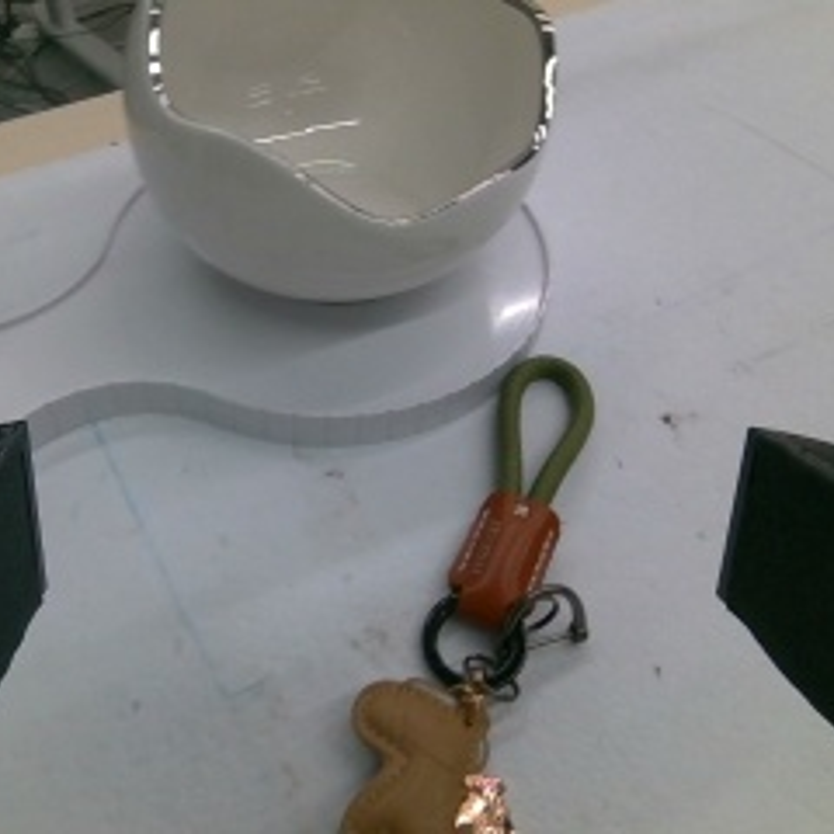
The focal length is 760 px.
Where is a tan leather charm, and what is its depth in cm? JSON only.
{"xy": [502, 564], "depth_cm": 20.7}
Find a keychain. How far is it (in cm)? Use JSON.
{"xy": [432, 794], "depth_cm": 17.4}
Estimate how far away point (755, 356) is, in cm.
27.2
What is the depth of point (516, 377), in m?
0.257
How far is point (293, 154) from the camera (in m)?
0.286
